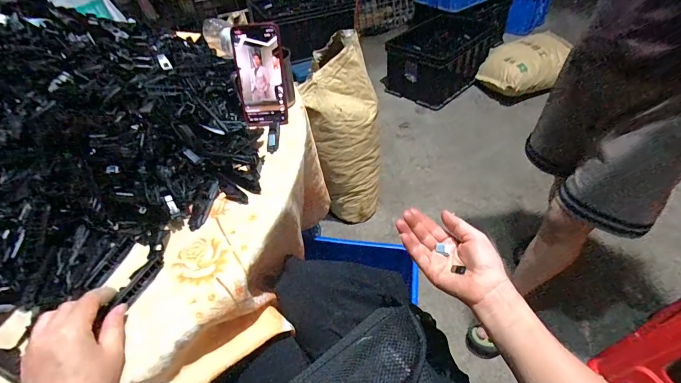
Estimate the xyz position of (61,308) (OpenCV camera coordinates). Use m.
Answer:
(-0.264, 0.110, 0.331)

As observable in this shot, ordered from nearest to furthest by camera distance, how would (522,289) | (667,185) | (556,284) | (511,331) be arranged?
(511,331) → (667,185) → (522,289) → (556,284)

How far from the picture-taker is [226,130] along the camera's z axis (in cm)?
54.3

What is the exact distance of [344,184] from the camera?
1.31 meters

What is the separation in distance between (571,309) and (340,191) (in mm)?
868

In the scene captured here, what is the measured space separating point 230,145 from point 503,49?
1906 mm

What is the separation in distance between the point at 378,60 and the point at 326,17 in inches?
26.90

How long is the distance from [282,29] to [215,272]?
1924 millimetres

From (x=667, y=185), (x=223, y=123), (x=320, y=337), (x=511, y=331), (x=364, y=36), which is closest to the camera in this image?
(x=511, y=331)

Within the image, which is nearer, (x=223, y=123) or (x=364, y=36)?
(x=223, y=123)

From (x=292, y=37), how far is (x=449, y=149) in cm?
112.5

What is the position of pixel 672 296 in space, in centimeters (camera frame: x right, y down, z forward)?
(112.4, 35.7, 118.6)

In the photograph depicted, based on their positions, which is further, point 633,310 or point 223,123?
point 633,310

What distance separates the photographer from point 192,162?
488mm

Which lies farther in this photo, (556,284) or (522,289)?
(556,284)

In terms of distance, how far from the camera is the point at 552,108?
849mm

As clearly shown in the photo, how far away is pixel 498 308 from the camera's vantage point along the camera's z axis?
1.231ft

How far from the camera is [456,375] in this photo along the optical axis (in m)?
0.48

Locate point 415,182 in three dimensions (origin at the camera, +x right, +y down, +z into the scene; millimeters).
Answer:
(360, -45, 1674)

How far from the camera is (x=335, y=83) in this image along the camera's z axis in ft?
3.83

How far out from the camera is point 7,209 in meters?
0.39

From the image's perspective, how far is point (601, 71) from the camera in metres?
0.69

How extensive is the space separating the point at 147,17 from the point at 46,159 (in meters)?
2.34
